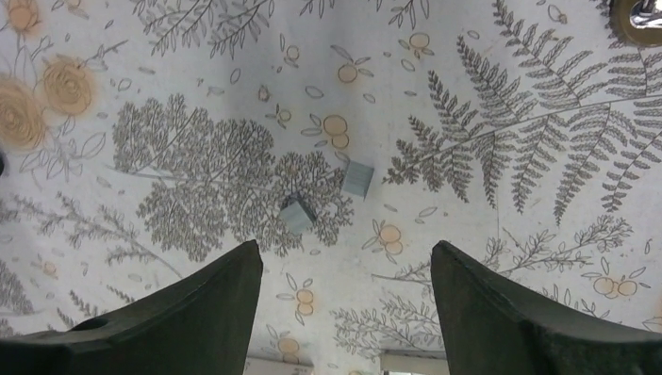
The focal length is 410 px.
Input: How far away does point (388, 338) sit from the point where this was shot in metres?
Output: 0.222 m
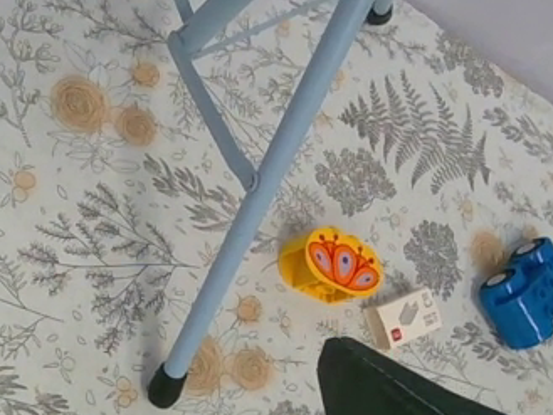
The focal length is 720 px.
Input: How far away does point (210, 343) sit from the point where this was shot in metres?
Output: 0.465 m
